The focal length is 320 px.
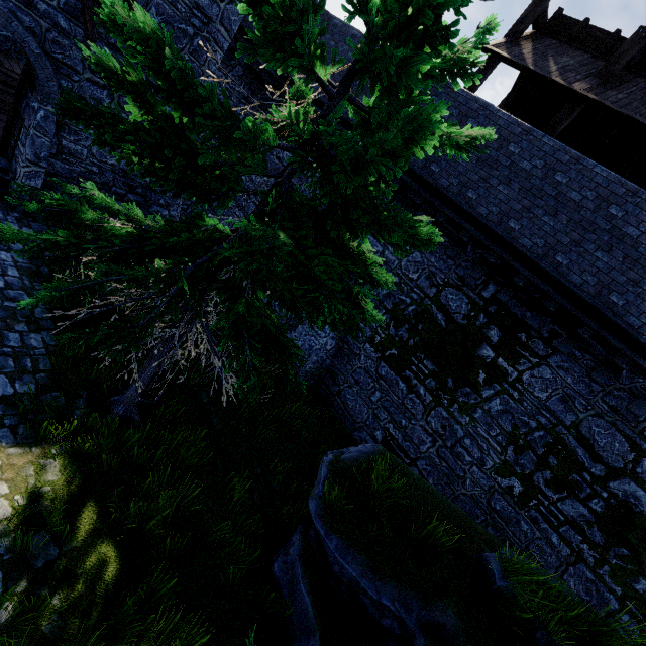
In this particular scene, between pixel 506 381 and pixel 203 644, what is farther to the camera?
pixel 506 381

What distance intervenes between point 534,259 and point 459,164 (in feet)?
11.9

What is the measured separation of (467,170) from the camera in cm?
956

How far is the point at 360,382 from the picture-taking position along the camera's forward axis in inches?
460

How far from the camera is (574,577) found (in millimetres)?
8352

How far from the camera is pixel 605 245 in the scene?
7.87 m

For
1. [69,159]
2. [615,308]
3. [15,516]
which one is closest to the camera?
[15,516]

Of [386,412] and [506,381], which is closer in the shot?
[506,381]

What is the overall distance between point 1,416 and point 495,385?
11.0 metres

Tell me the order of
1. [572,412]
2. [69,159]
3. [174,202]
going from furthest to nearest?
[174,202]
[69,159]
[572,412]

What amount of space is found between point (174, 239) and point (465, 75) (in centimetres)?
415

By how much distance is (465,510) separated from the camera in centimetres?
974

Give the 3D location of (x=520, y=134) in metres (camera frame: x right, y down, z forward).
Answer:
(5.43, -5.18, 8.88)

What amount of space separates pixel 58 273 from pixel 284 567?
28.2 feet

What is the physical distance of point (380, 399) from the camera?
11.3 m

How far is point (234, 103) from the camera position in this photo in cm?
1370

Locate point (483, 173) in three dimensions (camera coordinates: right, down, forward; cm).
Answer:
(465, -433, 933)

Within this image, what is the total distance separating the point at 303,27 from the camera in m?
2.88

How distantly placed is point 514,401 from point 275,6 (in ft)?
32.7

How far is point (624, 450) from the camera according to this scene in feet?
26.1

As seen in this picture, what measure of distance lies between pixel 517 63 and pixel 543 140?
2447 millimetres

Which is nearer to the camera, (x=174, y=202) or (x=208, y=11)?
(x=208, y=11)

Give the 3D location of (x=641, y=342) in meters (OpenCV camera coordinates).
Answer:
(7.34, 0.45, 7.45)
